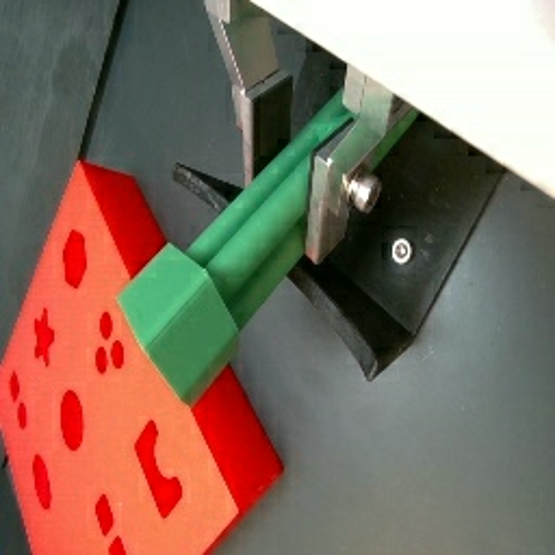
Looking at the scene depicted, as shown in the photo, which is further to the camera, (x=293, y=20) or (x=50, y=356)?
(x=50, y=356)

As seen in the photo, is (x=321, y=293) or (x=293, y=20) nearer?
(x=293, y=20)

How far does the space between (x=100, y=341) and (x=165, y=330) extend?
0.179 metres

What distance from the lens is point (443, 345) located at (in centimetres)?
17.2

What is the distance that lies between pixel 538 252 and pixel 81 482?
314mm

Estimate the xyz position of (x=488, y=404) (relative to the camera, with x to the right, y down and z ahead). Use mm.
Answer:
(105, 45, 162)

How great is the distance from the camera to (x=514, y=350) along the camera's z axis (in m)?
0.156

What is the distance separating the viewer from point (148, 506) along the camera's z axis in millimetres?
217

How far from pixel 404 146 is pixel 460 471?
0.416ft

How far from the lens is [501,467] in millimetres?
159

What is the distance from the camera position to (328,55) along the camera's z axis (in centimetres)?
19.7

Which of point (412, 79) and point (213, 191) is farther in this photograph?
point (213, 191)

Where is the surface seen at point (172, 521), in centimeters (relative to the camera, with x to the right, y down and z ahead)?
(-6.0, 11.0, 20.5)

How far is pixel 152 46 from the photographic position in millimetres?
293

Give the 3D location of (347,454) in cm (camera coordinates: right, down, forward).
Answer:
(4.5, 7.7, 19.9)

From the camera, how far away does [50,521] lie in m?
0.283

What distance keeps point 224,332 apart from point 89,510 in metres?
0.219

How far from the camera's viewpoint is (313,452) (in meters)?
0.210

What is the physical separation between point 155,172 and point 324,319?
0.179 metres

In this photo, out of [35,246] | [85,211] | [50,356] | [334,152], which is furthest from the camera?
[35,246]

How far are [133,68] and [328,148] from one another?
26.3 cm

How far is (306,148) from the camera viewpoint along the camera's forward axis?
14.7cm

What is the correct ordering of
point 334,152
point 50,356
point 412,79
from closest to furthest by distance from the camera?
point 412,79
point 334,152
point 50,356
